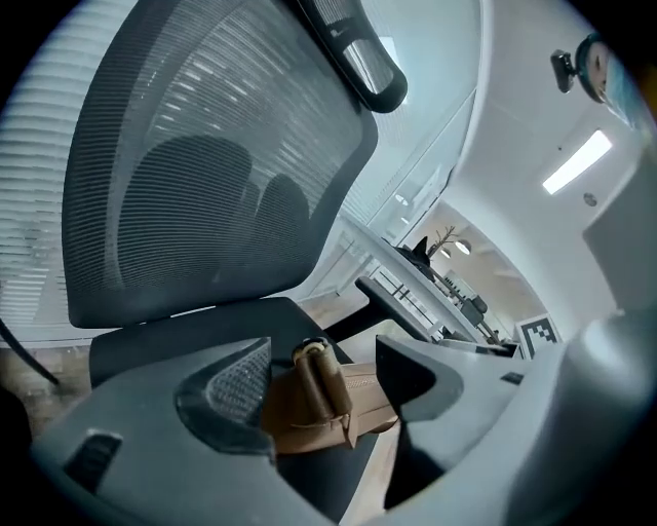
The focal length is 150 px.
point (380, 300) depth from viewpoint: 14.6 inches.
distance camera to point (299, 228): 12.7 inches.
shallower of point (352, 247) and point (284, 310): Point (284, 310).
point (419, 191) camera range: 52.4 inches.
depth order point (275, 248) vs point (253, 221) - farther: Point (275, 248).
